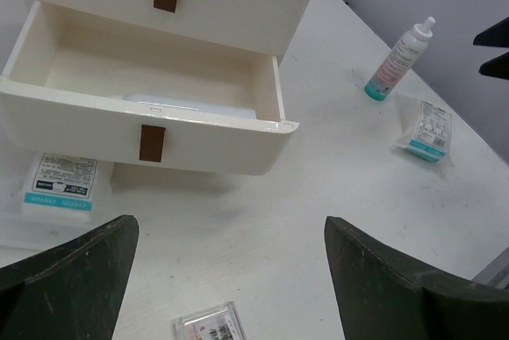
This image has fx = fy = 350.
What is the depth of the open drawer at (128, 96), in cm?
29.2
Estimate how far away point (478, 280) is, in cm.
48.6
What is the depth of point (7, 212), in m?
0.354
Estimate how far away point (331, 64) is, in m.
0.670
